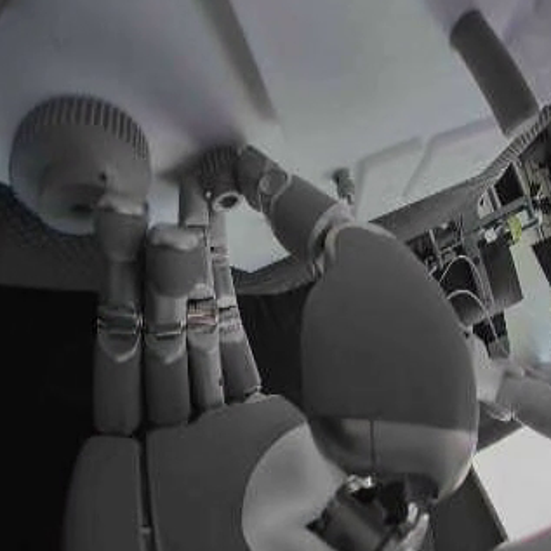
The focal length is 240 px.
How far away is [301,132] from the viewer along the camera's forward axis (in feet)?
0.36

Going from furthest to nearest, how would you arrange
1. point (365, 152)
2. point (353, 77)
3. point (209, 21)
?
1. point (365, 152)
2. point (353, 77)
3. point (209, 21)

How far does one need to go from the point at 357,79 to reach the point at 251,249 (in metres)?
0.19

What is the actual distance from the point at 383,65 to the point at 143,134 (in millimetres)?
105

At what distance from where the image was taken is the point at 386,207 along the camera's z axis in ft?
0.86

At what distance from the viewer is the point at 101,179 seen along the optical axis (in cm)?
6.8

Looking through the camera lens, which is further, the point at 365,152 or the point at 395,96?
the point at 365,152

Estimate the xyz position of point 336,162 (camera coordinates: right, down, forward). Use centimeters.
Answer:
(4.2, -6.1, 14.9)

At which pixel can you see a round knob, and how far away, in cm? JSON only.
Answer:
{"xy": [72, 160], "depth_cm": 5.8}

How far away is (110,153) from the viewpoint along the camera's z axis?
66 millimetres

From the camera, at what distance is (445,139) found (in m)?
0.15

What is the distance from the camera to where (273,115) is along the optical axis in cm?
9.7

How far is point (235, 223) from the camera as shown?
188 mm

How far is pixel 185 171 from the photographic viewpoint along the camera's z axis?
11.2 centimetres

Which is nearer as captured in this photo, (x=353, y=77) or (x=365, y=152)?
(x=353, y=77)

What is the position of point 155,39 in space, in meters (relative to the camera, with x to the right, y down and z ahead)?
(-0.036, -0.057, 0.051)

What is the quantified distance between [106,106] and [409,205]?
1.197 feet

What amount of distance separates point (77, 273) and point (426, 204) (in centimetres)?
47.5
